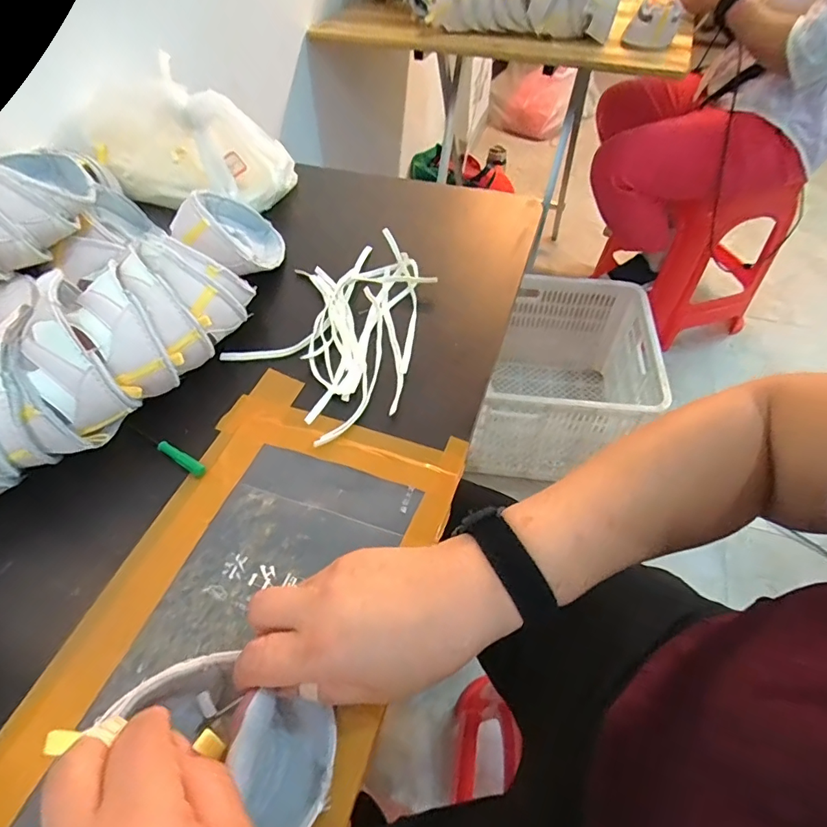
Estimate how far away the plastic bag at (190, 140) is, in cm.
63.6
